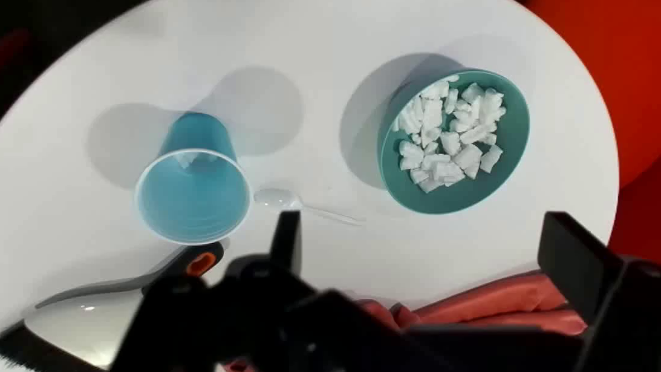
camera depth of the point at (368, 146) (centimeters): 52.1
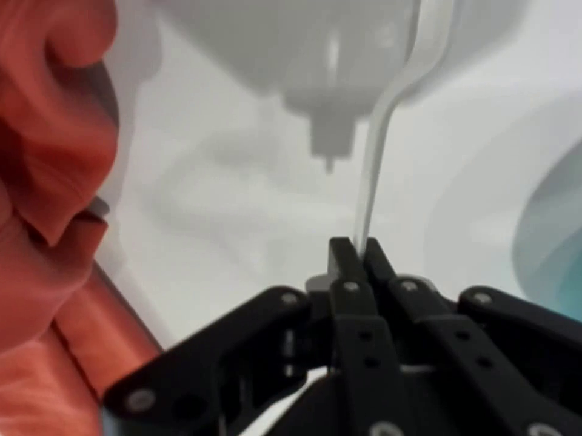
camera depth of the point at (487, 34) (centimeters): 16.5
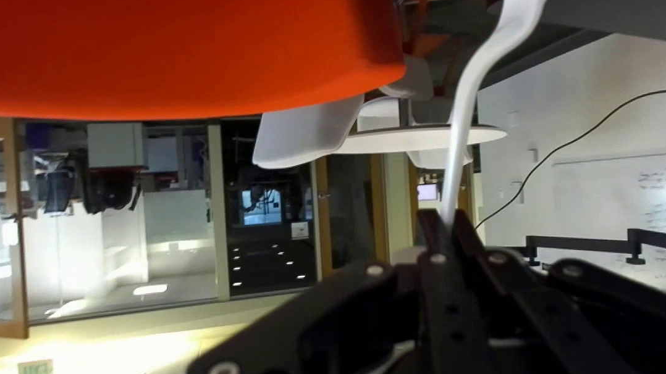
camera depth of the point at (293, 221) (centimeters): 514.8
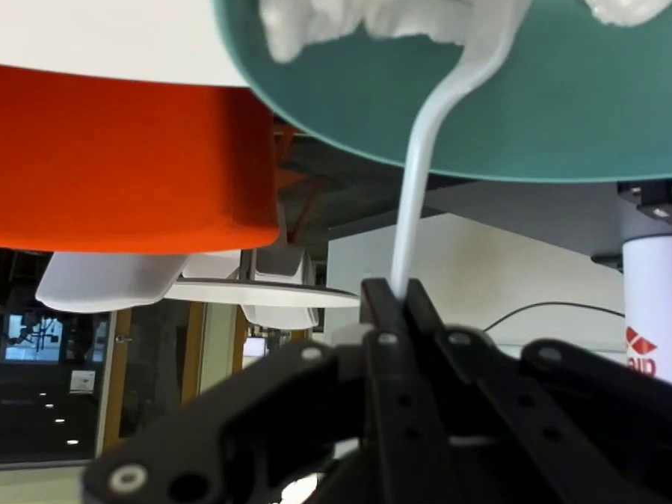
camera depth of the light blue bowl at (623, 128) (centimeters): 17.2
